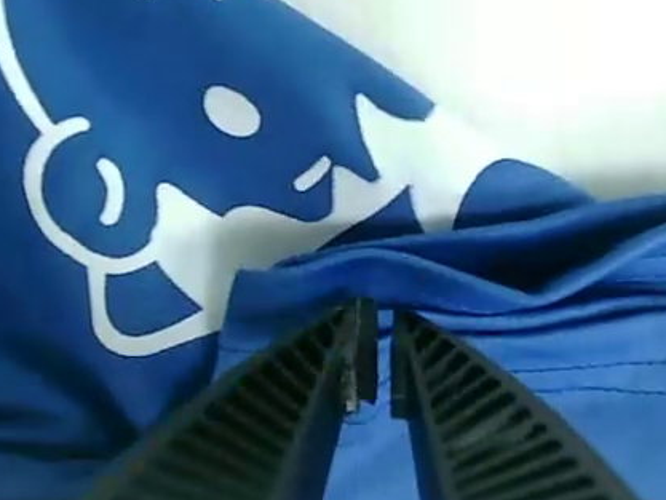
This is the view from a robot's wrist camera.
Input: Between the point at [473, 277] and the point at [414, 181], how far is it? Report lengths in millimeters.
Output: About 21 millimetres.
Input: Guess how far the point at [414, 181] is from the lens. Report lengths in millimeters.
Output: About 134 millimetres.
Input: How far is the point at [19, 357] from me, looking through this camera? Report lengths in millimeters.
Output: About 147 millimetres.
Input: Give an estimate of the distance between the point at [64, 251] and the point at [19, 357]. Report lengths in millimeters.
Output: About 23 millimetres.
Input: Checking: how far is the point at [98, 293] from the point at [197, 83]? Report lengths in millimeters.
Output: About 44 millimetres.
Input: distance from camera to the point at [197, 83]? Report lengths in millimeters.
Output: About 133 millimetres.
